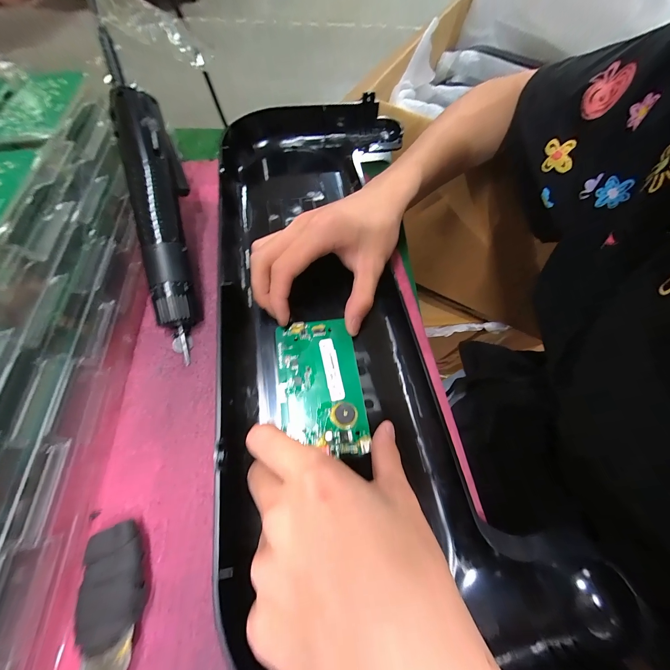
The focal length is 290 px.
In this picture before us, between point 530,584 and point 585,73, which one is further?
point 585,73

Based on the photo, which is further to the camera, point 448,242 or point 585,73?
point 448,242

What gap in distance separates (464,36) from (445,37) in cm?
9.2

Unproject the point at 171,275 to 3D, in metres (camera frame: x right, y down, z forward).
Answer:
(-0.128, -0.047, 0.229)

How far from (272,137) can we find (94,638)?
0.438 m

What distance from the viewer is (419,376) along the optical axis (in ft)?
0.818

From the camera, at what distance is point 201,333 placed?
247 millimetres

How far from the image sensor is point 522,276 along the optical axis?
468mm

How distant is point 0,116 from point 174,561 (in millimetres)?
360

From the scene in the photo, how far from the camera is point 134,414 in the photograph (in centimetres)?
21.0

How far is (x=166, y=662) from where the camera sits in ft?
0.501

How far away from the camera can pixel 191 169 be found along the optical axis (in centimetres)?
34.4

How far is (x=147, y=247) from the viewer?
22.6 cm

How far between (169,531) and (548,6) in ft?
3.087

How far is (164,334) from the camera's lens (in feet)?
0.797

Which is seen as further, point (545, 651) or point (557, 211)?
point (557, 211)

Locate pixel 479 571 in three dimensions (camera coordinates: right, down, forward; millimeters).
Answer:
(83, 136, 169)

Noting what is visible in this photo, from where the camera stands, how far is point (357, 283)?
0.234m

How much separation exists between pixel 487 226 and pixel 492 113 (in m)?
0.174

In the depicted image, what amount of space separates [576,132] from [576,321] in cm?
16.2

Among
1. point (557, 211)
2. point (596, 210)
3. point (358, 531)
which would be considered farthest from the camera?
point (557, 211)

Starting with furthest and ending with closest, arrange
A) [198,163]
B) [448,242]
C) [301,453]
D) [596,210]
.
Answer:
[448,242] > [198,163] > [596,210] > [301,453]

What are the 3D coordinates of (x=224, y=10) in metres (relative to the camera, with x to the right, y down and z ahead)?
(-0.084, -0.249, 0.225)
